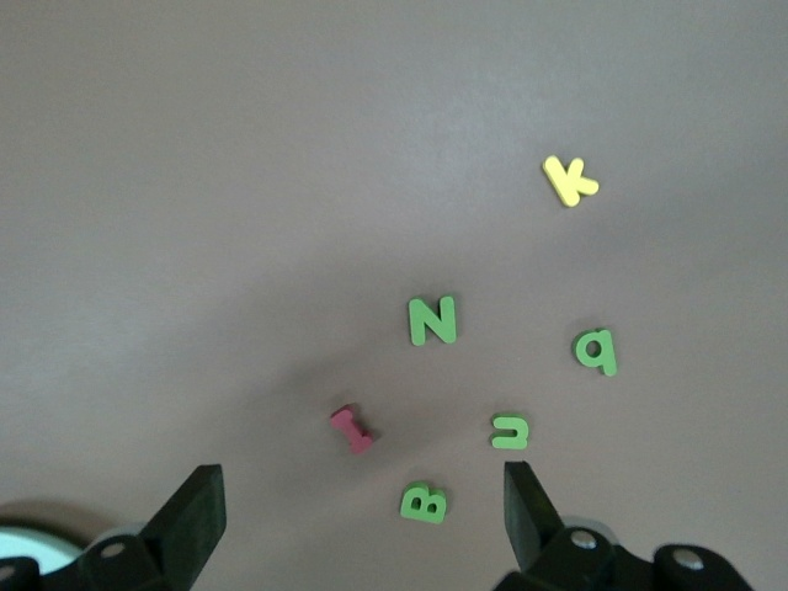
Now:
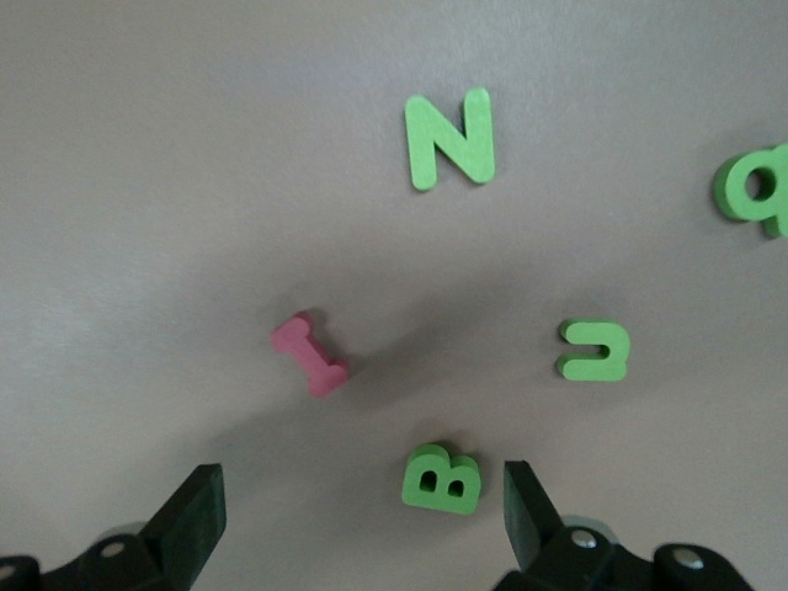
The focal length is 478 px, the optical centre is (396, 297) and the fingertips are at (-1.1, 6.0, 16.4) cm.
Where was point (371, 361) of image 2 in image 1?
[385, 433]
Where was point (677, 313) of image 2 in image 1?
[555, 412]
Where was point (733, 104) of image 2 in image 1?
[580, 306]
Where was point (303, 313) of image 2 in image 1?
[348, 405]
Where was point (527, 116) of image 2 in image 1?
[473, 309]
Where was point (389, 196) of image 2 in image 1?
[399, 347]
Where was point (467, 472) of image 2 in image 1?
[438, 498]
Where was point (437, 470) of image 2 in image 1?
[421, 497]
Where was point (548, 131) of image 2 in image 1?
[483, 317]
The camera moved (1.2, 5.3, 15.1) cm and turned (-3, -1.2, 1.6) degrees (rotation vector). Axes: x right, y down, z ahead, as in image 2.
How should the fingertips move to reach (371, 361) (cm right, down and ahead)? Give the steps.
Same point in image 1: (385, 433)
Lens distortion: small
With the camera's turn undone = (385, 433) rotated by (3, 1.2, -1.6) degrees = (398, 406)
Disparity in y = 406 - 361 = 45 px
Pixels from centre = 406 - 297 = 109 px
Depth = (focal length * move down - pixels from centre * move ahead) / disparity = (478 * 5.3 - 109 * 15.1) / 45 = (2533.4 - 1645.9) / 45 = 887.5 / 45 = 19.7 cm
Right of the camera = (x - centre x) * depth / focal length = (371 - 396) * 19.7 / 478 = -1.0 cm
Down from the camera = (y - centre y) * depth / focal length = (361 - 297) * 19.7 / 478 = 2.6 cm
Offset = (right, down, depth) - fingertips = (-1.0, 2.6, 19.7) - (-1.1, 6.0, 16.4) = (0.1, -3.4, 3.3) cm
Would the fingertips close on that exact spot? no
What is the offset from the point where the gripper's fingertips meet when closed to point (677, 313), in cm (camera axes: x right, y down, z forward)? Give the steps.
Same point in image 1: (555, 412)
Lens distortion: small
With the camera's turn undone = (555, 412) rotated by (3, 1.2, -1.6) degrees = (567, 382)
Disparity in x = 567 - 677 = -110 px
Pixels from centre = 567 - 396 = 171 px
Depth = (focal length * move right - pixels from centre * move ahead) / disparity = (478 * 1.2 - 171 * 15.1) / (-110) = (573.6 - 2582.1) / (-110) = -2008.5 / (-110) = 18.3 cm
Right of the camera = (x - centre x) * depth / focal length = (677 - 396) * 18.3 / 478 = 10.8 cm
Down from the camera = (y - centre y) * depth / focal length = (313 - 297) * 18.3 / 478 = 0.6 cm
Offset = (right, down, depth) - fingertips = (10.8, 0.6, 18.3) - (-1.1, 6.0, 16.4) = (11.9, -5.4, 1.9) cm
Would the fingertips close on that exact spot? no
